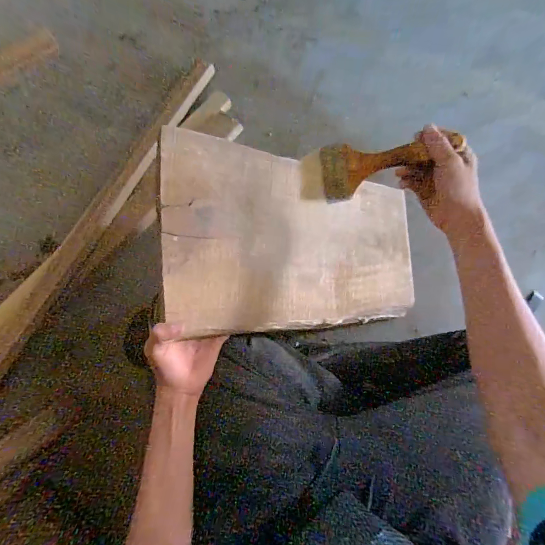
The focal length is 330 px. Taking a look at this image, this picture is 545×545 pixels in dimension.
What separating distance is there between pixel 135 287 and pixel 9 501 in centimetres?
34.1

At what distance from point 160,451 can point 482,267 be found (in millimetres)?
365

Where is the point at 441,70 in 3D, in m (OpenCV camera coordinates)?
(0.329, -0.393, 0.650)

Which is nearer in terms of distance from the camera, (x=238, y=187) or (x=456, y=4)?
(x=238, y=187)

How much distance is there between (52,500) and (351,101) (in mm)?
829

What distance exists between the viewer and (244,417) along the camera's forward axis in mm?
396

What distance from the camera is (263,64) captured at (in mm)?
679

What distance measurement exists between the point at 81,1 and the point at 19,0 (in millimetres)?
158

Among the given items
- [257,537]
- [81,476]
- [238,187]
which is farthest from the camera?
[81,476]

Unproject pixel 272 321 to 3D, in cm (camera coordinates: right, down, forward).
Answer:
(0.0, 6.2, 42.3)

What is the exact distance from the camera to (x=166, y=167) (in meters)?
0.38

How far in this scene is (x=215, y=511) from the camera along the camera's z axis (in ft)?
1.10

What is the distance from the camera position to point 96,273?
0.57 m

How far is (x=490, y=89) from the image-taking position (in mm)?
656

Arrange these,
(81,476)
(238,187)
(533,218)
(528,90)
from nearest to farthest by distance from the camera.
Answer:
(238,187)
(81,476)
(533,218)
(528,90)

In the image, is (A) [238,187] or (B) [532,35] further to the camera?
(B) [532,35]

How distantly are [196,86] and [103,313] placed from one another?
1.489 ft

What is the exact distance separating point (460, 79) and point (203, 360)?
69.6cm

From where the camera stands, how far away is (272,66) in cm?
67.5

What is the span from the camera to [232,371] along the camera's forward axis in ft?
1.36

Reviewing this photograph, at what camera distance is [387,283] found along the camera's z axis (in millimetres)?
538

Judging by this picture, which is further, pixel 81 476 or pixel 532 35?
pixel 532 35

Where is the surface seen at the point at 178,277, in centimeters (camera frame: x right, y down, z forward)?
(-10.3, 0.6, 36.3)
